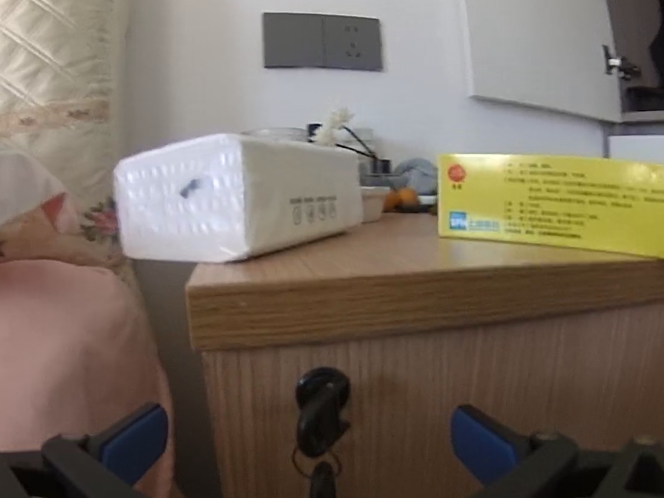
the white tissue pack at [239, 198] broader than 43 millimetres
Return a boolean.
true
Measure the white tissue pack at [239, 198] to the black key at [322, 404], straight line. (in mm) Just the number.
94
Which has the larger distance to the camera, the white tissue pack at [239, 198] or the yellow box at [566, 207]?
yellow box
